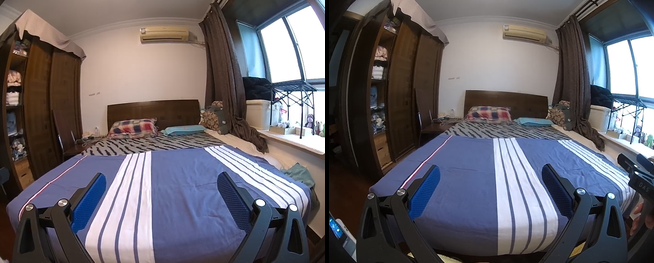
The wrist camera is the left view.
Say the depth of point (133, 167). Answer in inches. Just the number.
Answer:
32.4
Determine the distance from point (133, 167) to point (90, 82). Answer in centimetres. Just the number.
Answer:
196.4
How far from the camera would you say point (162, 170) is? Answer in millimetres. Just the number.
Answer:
742
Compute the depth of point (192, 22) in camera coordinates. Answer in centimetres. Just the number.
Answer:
184.4
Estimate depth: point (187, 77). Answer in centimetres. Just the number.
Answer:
211.0
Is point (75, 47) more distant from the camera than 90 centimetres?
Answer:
Yes
